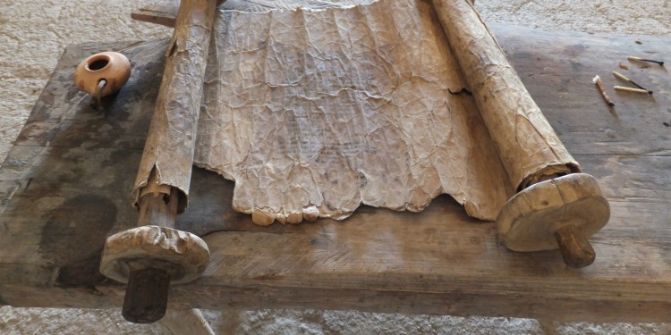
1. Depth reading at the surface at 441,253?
around 35.4 inches
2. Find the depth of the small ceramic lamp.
around 42.9 inches
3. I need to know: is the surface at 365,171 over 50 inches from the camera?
no
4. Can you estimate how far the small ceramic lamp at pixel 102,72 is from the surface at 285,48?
around 10.3 inches
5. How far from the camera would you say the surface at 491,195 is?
around 37.5 inches
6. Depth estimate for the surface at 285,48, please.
around 46.1 inches
